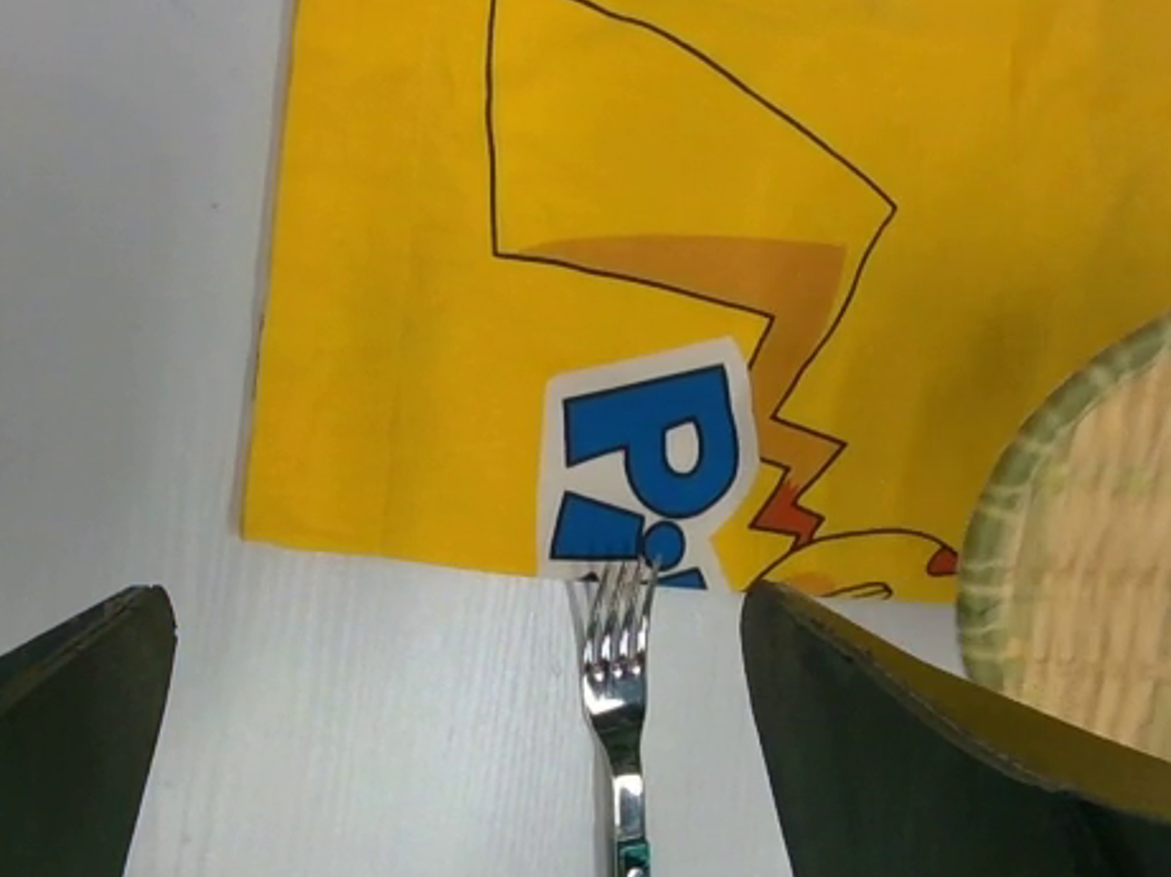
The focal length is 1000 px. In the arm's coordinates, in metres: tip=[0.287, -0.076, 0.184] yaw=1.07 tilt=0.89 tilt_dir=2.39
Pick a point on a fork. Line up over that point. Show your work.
Fork: at (618, 618)
Where the gripper would land: (300, 536)
Error right in the picture ≈ 0.109 m
Error up in the picture ≈ -0.031 m
Picture right, in the arm's axes = (cos(yaw), sin(yaw)) = (cos(1.07), sin(1.07)) = (0.480, 0.877)
Picture up, in the arm's axes = (-sin(yaw), cos(yaw)) = (-0.877, 0.480)
Move = error right * picture right + error up * picture up = 0.109 * (0.480, 0.877) + (-0.031) * (-0.877, 0.480) = (0.080, 0.081) m
Target = tip + move = (0.287, -0.076) + (0.080, 0.081) = (0.367, 0.005) m
Distance to move = sqrt(0.080^2 + 0.081^2) = 0.114 m
Already lined up (within 0.02 m)? 0.114 >= 0.02, so no
